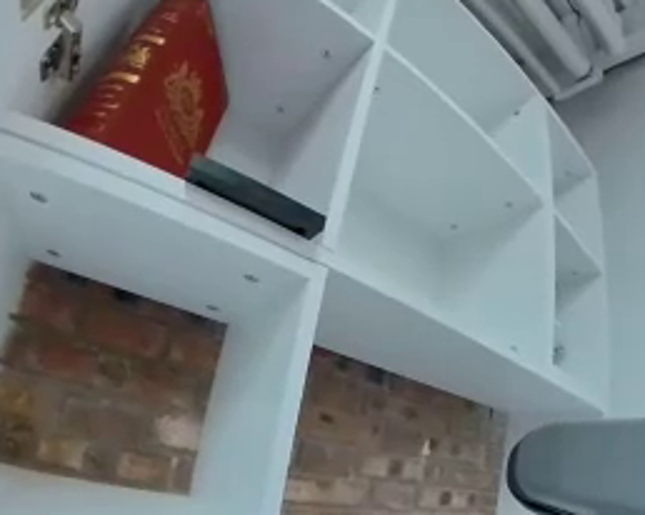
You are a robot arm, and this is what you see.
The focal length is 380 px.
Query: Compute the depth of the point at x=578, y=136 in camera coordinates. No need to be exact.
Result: It's roughly 1453 millimetres from the lens.
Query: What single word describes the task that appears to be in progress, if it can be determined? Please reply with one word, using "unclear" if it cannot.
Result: Unclear
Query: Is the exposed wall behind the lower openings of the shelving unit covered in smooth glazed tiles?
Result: No, the wall visible through the lower openings is made of rough bricks.
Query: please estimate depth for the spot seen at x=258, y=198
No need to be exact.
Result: The camera is 307 millimetres from the spot seen at x=258, y=198.
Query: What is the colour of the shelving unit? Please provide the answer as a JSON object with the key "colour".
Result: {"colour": "white"}
